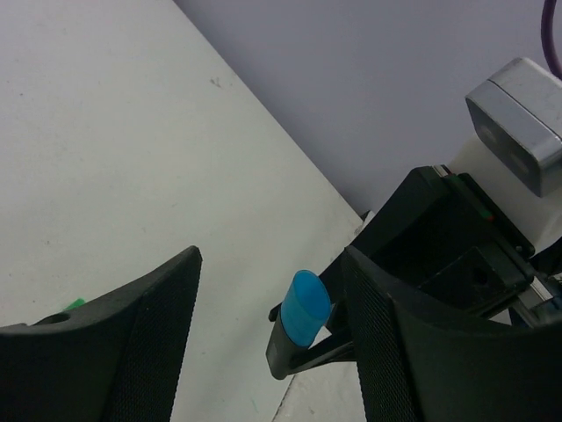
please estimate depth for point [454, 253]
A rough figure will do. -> Estimated at 17 cm.
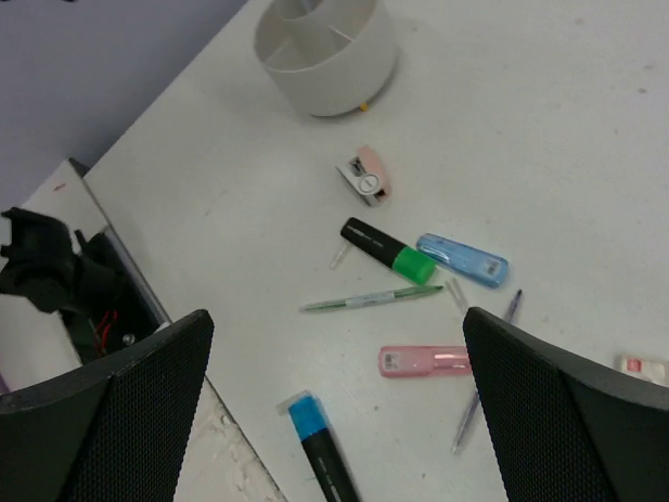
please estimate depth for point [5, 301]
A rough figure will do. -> Estimated at 63 cm.
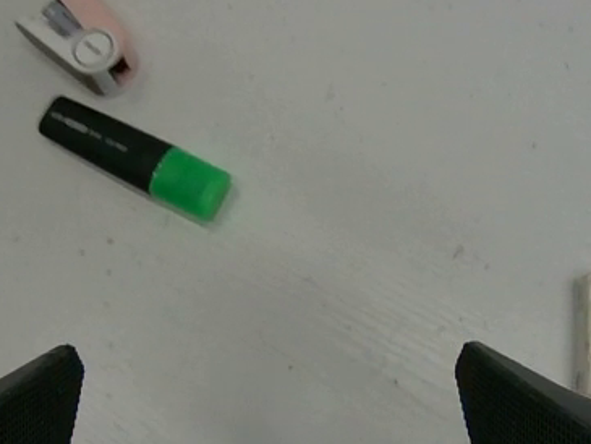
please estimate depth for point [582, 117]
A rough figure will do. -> Estimated at 32 cm.
